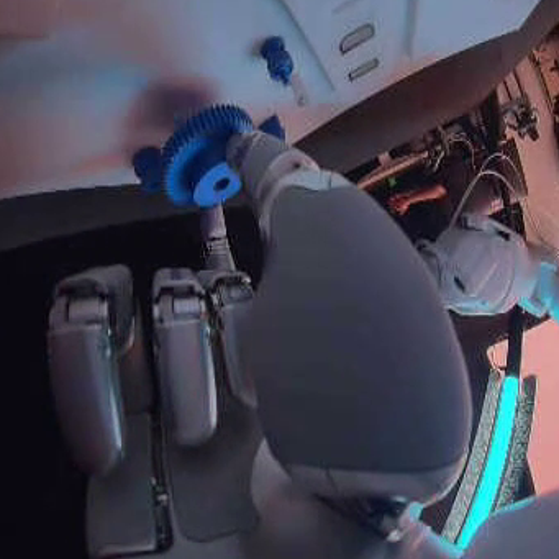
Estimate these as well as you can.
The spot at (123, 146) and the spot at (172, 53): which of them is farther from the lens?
The spot at (123, 146).

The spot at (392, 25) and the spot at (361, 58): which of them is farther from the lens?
The spot at (361, 58).

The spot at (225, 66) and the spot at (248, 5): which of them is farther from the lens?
The spot at (225, 66).

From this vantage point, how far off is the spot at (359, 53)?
10.5 cm.

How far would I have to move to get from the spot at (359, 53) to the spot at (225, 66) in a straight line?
8.6 cm.

